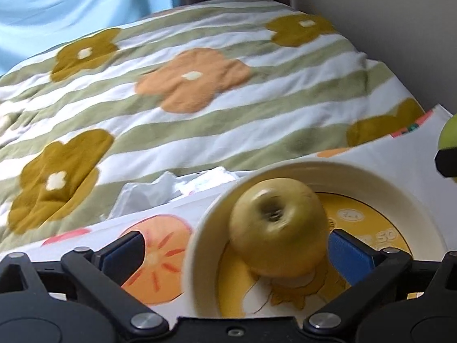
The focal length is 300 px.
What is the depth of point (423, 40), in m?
0.700
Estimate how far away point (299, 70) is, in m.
0.724
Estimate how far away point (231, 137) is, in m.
0.600
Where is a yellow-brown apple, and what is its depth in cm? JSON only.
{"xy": [278, 225], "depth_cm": 18.8}
